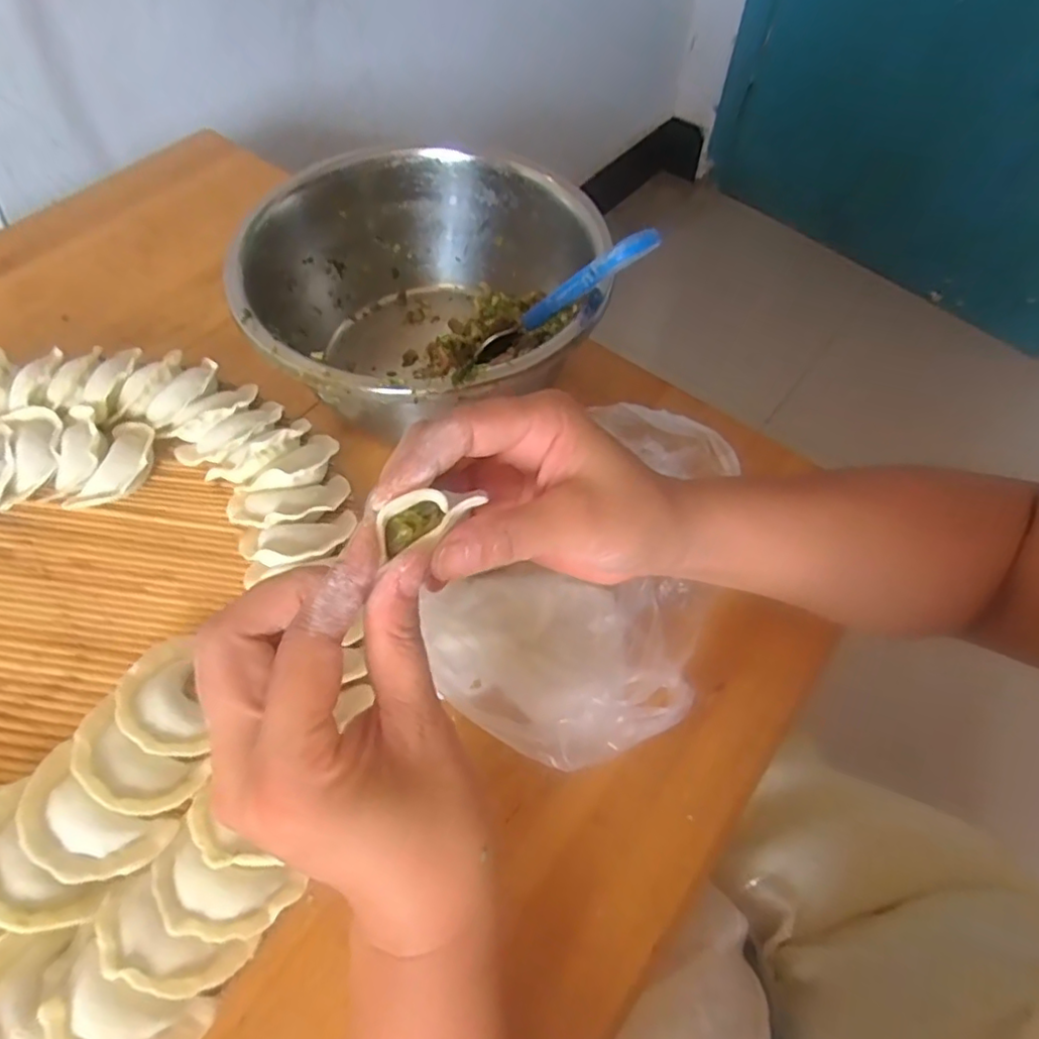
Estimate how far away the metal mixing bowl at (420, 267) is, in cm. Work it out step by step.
Edges: (224, 289), (611, 289)
True span across the view ~ 24.4 cm
Apparent span = 611 - 224 = 387 px
Focal length ~ 630 px
Depth = focal length * true span / apparent span = 630 * 24.4 / 387 = 39.7 cm
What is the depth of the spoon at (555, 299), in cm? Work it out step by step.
Edges: (472, 359), (658, 230)
True span across the view ~ 12.5 cm
Apparent span = sqrt((658 - 472)**2 + (359 - 230)**2) = 226 px
Depth = focal length * true span / apparent span = 630 * 12.5 / 226 = 34.8 cm
